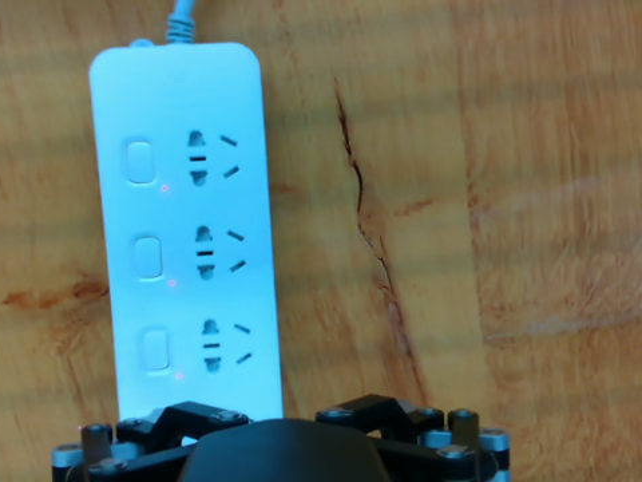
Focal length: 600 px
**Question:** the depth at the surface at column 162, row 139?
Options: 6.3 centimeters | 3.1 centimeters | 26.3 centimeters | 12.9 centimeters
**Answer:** 26.3 centimeters

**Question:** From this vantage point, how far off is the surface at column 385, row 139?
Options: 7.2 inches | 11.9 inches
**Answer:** 11.9 inches

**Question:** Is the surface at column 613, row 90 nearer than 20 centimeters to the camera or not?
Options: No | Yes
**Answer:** No

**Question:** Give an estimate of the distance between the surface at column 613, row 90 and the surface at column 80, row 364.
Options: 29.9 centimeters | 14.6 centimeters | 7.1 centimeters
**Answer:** 29.9 centimeters

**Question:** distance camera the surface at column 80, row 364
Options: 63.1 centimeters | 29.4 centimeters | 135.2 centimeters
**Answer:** 29.4 centimeters

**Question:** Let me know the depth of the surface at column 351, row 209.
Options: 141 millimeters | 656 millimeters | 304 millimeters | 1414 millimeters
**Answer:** 304 millimeters

